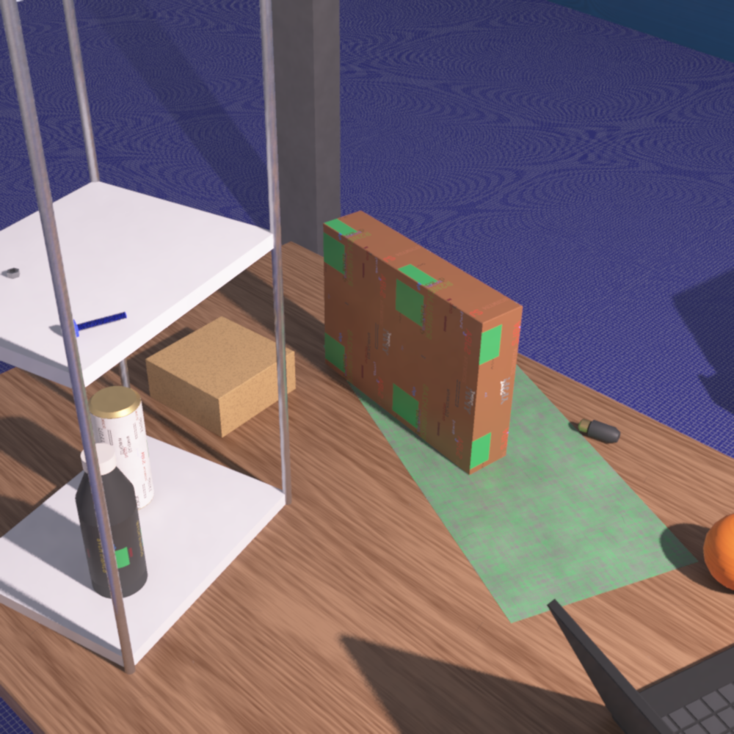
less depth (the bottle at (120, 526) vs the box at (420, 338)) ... the bottle
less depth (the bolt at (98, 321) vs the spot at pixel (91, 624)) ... the bolt at (98, 321)
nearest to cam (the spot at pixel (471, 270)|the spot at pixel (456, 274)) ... the spot at pixel (456, 274)
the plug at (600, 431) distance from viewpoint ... 1.2 meters
